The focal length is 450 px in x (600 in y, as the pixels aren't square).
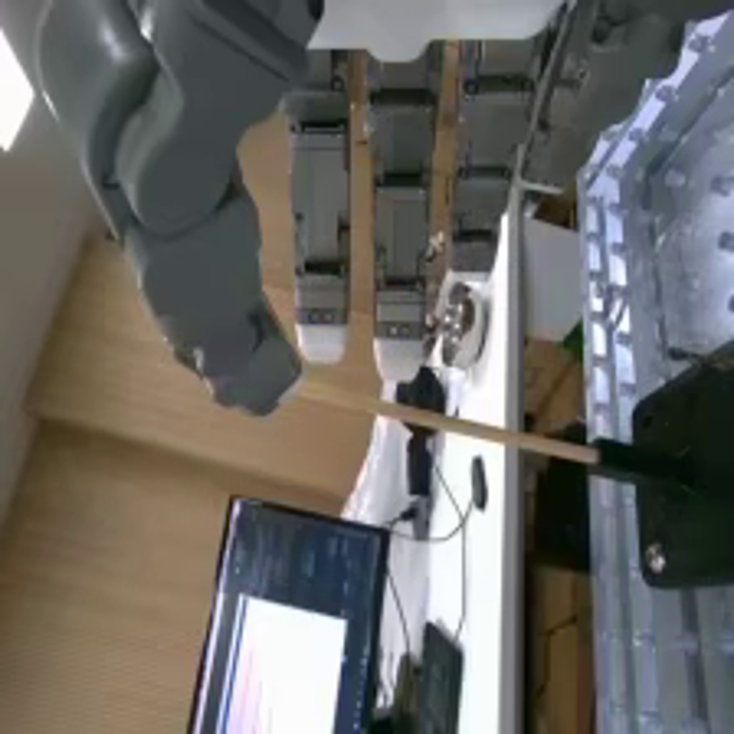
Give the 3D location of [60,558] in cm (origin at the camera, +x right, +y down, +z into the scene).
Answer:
(-168.1, 78.6, 240.4)

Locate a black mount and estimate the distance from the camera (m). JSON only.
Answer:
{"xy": [699, 476], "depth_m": 0.186}

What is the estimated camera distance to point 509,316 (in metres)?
0.643

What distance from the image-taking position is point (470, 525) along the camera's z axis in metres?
0.666

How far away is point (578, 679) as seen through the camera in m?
1.448

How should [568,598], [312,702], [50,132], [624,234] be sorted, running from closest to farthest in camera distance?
[624,234], [312,702], [568,598], [50,132]

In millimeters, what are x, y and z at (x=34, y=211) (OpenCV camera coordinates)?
(-1792, -618, 2363)

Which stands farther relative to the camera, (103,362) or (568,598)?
(103,362)

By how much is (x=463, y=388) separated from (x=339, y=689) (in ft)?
1.545

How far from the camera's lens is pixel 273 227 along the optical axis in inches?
128.70

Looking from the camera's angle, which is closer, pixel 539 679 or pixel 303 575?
pixel 303 575

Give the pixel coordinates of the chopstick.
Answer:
(489, 434)

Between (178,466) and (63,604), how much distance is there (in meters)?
0.764

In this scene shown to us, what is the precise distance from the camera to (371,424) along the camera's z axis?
8.668ft

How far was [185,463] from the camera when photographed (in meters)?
2.567

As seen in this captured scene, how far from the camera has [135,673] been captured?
2.299 meters

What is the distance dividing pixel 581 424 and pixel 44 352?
2884 mm

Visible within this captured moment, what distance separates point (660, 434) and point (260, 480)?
2.552 m

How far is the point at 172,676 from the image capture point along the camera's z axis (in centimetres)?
230.7
